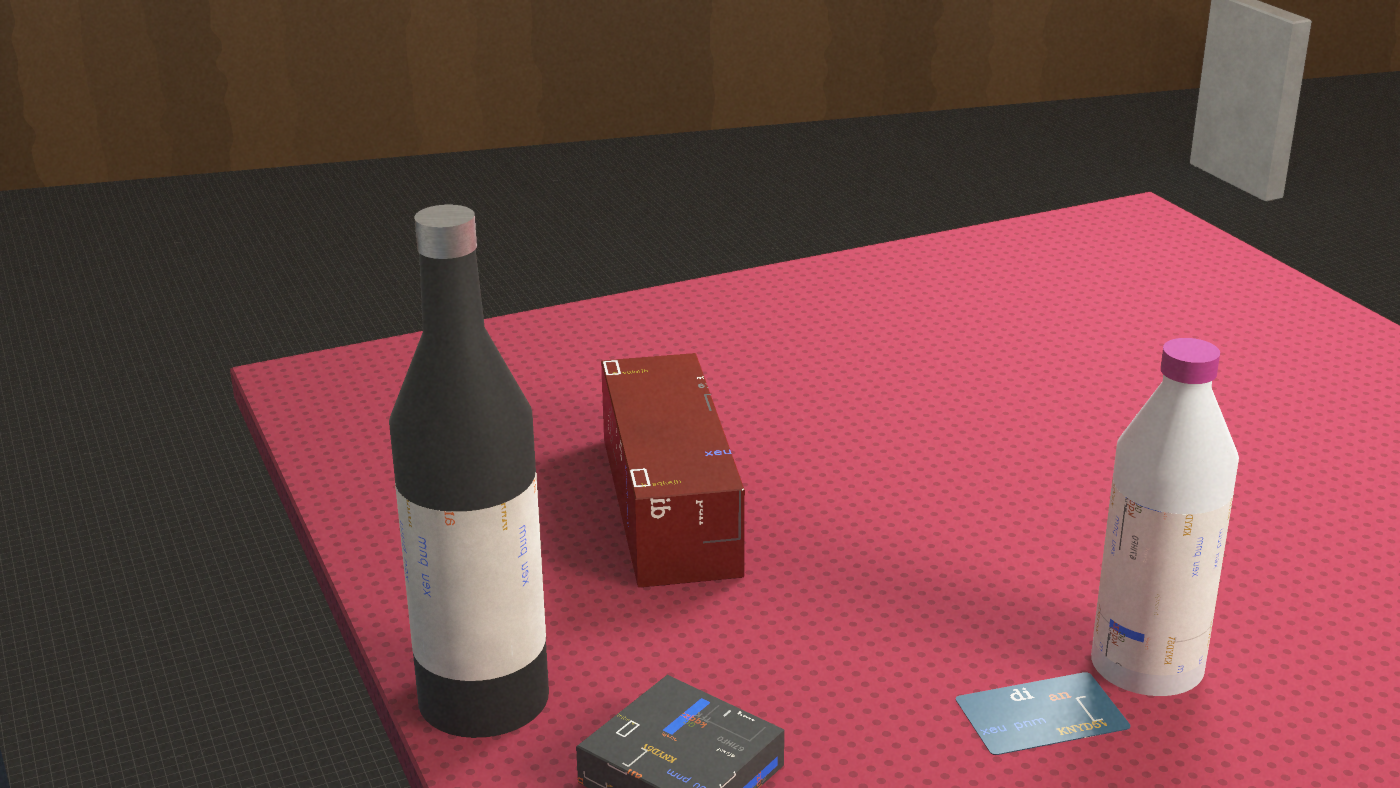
The point at 376,747: how much farther than the box at pixel 680,743 (inches)? Reply in plain English. -> The depth of the point at 376,747 minus the depth of the box at pixel 680,743 comes out to 55.6 inches.
how far between the bottle at pixel 1166,530 and the box at pixel 680,743
In inches, please. Reply in plain English. -> Measured in 3D, the distance from the bottle at pixel 1166,530 to the box at pixel 680,743 is 11.5 inches.
Depth-wise, how much farther is the point at 1377,291 than the card at pixel 1041,713 (inches)? Reply in plain English. -> The range offset of the point at 1377,291 beyond the card at pixel 1041,713 is 103.1 inches.
